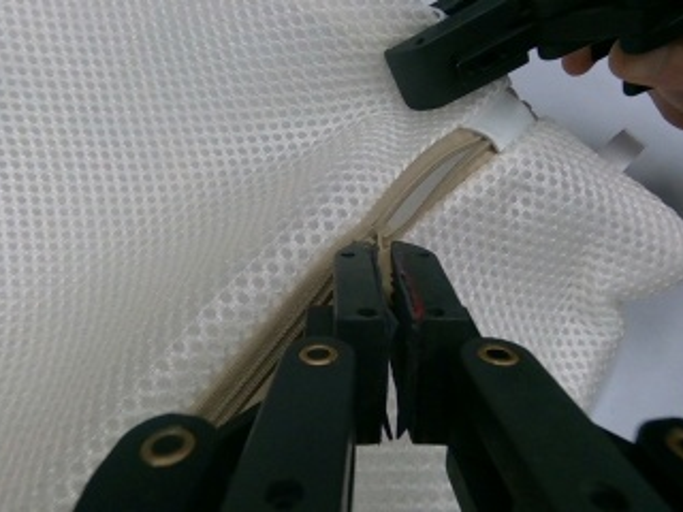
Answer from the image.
Input: Any idea how far the spot at [474, 26] is from the beige zipper at [438, 178] in metres?
Output: 0.050
Input: Find the distance between the beige zipper at [438, 178] and the camera. Give it in metres.
Output: 0.157
Input: Determine whether the spot at [316, 325] is positioned farther from the camera than the spot at [474, 26].
Output: No
Input: Is the spot at [389, 222] less than 0.08 m out from the lens?
Output: No
